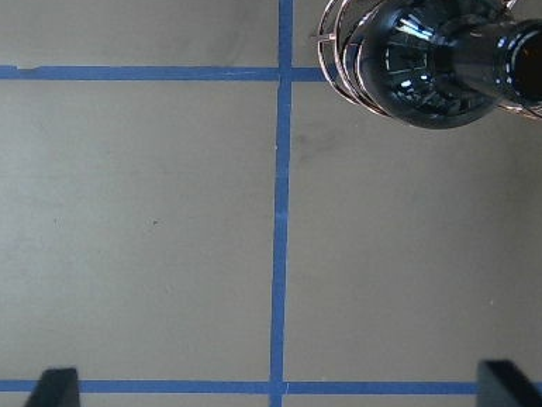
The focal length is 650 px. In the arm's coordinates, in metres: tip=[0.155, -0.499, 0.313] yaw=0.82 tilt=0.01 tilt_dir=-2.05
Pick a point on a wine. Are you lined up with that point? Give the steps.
Wine: pixel (437, 52)
Spot straight below the gripper: (247, 177)
Error right in the picture ≈ 0.076 m
Error up in the picture ≈ 0.082 m
Picture right, in the arm's axes = (cos(yaw), sin(yaw)) = (cos(0.82), sin(0.82)) = (0.682, 0.731)
Picture up, in the arm's axes = (-sin(yaw), cos(yaw)) = (-0.731, 0.682)
Move = error right * picture right + error up * picture up = 0.076 * (0.682, 0.731) + 0.082 * (-0.731, 0.682) = (-0.008, 0.111) m
New position = tip + move = (0.155, -0.499) + (-0.008, 0.111) = (0.147, -0.388) m
Distance to move = sqrt((-0.008)^2 + 0.111^2) = 0.111 m
Lined up (within 0.02 m)? 0.111 >= 0.02, so no
